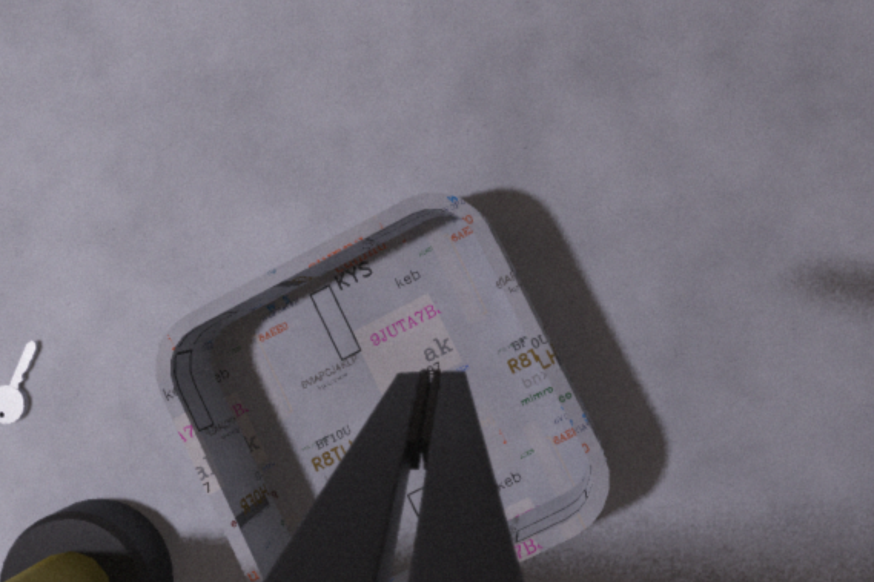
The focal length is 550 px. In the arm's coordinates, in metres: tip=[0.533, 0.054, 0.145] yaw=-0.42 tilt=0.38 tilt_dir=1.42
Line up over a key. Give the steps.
Key: at (13, 395)
Where the gripper would land: (495, 324)
Gap right in the picture: about -0.285 m
Gap up in the picture: about -0.036 m
Picture right, in the arm's axes = (cos(yaw), sin(yaw)) = (cos(-0.42), sin(-0.42)) = (0.913, -0.408)
Picture up, in the arm's axes = (-sin(yaw), cos(yaw)) = (0.408, 0.913)
Move = gap right * picture right + gap up * picture up = -0.285 * (0.913, -0.408) + (-0.036) * (0.408, 0.913) = (-0.275, 0.083) m
New position = tip + move = (0.533, 0.054) + (-0.275, 0.083) = (0.258, 0.137) m
Distance to move = sqrt((-0.275)^2 + 0.083^2) = 0.287 m
Lined up before the move (within 0.02 m)? 0.287 >= 0.02, so no
